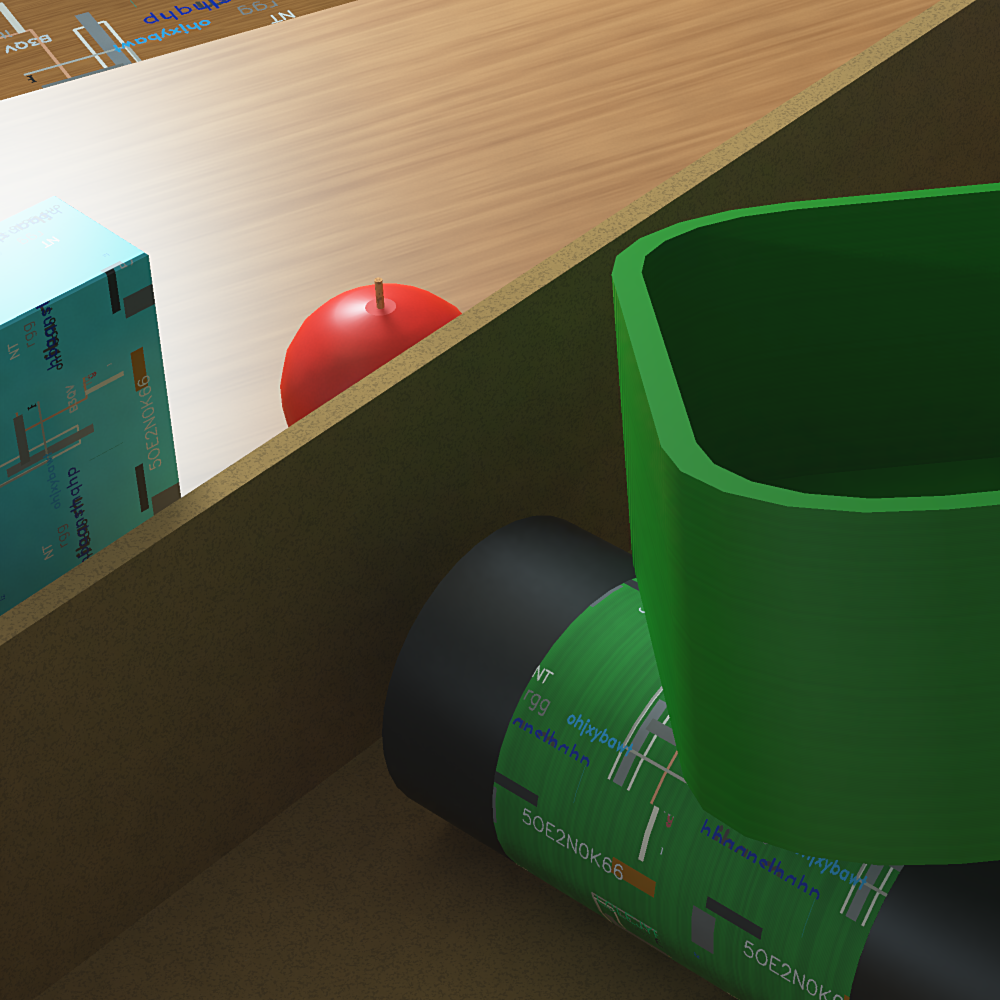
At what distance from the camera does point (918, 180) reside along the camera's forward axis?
1.002 m

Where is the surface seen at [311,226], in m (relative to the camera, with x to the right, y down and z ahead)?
(-0.068, -0.099, 1.117)

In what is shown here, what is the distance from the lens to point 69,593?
2.519 ft

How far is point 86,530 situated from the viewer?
2.697ft

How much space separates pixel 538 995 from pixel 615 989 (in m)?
0.020

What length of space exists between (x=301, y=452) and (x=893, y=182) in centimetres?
26.7

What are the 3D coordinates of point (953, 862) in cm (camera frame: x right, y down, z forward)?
(9.6, 7.6, 65.1)

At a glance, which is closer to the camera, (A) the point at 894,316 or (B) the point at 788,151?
(A) the point at 894,316

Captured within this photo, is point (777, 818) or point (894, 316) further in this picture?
point (894, 316)

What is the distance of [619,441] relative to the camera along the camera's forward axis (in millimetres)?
928

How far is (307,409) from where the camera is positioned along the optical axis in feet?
3.151

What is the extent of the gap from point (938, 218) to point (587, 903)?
0.210 metres

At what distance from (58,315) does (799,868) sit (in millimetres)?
231

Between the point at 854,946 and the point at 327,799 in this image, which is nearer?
the point at 854,946

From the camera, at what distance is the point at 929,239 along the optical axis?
844 millimetres

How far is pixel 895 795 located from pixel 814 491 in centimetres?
21.7

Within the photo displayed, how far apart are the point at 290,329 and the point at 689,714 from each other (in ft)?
1.354

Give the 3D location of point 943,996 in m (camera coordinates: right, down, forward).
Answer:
(0.103, 0.116, 0.719)

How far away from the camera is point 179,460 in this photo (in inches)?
39.72

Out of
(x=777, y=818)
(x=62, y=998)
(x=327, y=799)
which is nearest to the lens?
(x=777, y=818)

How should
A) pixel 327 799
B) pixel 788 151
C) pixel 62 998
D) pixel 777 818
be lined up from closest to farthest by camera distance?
pixel 777 818
pixel 62 998
pixel 327 799
pixel 788 151

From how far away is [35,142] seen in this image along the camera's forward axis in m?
1.171

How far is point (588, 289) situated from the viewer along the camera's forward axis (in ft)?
2.899
